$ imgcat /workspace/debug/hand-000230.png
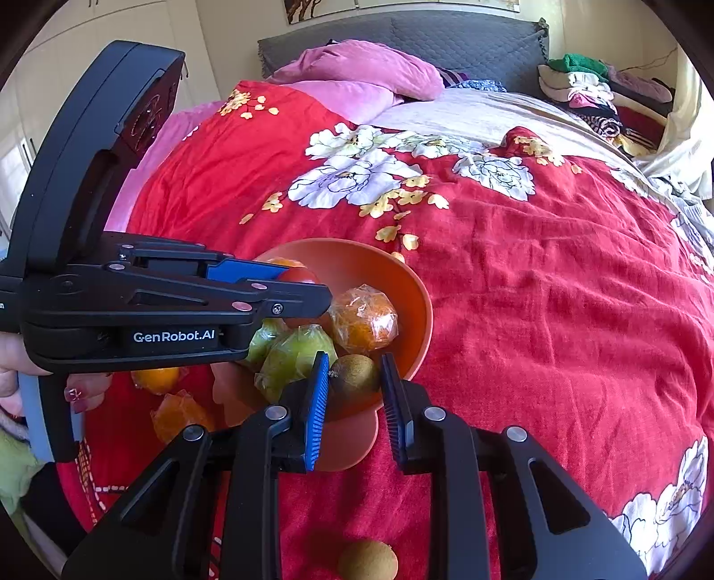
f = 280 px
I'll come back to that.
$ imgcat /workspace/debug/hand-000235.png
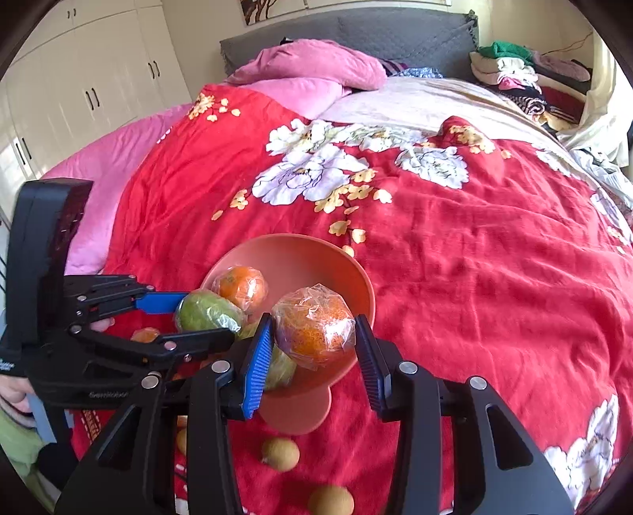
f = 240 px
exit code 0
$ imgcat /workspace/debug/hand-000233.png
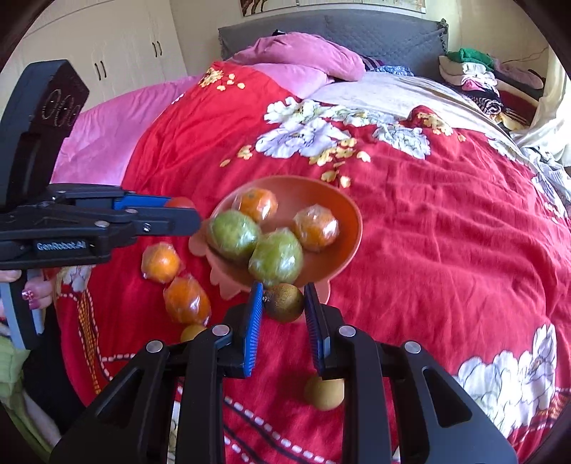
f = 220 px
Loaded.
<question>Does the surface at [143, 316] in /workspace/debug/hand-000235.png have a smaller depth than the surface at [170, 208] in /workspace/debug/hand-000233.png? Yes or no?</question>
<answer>no</answer>
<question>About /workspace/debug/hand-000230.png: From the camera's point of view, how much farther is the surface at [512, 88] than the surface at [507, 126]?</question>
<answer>65.6 centimeters</answer>
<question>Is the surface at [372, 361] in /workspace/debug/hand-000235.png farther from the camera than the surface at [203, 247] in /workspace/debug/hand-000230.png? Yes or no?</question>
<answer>no</answer>
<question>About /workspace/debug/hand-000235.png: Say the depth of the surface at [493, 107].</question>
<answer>53.4 centimeters</answer>
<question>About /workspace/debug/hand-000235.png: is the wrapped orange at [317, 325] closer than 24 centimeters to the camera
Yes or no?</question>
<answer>yes</answer>
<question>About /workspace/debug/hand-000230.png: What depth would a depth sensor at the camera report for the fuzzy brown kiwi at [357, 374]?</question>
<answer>11.0 centimeters</answer>
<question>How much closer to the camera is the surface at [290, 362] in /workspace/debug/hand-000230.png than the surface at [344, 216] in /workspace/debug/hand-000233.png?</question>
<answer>6.5 centimeters</answer>
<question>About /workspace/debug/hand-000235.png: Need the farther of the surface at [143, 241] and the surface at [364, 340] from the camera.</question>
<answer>the surface at [143, 241]</answer>
